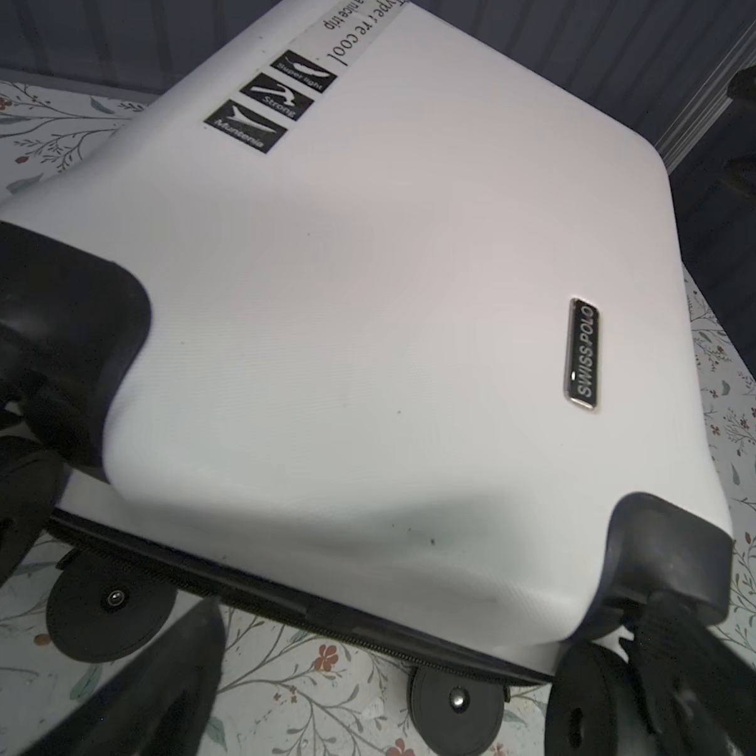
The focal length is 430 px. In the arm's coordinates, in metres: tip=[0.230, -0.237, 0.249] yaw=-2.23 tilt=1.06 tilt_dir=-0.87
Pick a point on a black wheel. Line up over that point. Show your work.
Black wheel: pixel (455, 707)
Going straight down, the gripper lands at: (308, 651)
Offset right in the picture ≈ 0.090 m
Offset up in the picture ≈ -0.029 m
Picture right, in the arm's axes = (cos(yaw), sin(yaw)) = (cos(-2.23), sin(-2.23)) = (-0.612, -0.790)
Picture up, in the arm's axes = (-sin(yaw), cos(yaw)) = (0.790, -0.612)
Move = offset right * picture right + offset up * picture up = 0.090 * (-0.612, -0.790) + (-0.029) * (0.790, -0.612) = (-0.078, -0.053) m
Goal = tip + move = (0.230, -0.237) + (-0.078, -0.053) = (0.152, -0.290) m
Length of the move = sqrt((-0.078)^2 + (-0.053)^2) = 0.094 m
Lined up before moving (within 0.02 m)? 0.094 >= 0.02, so no
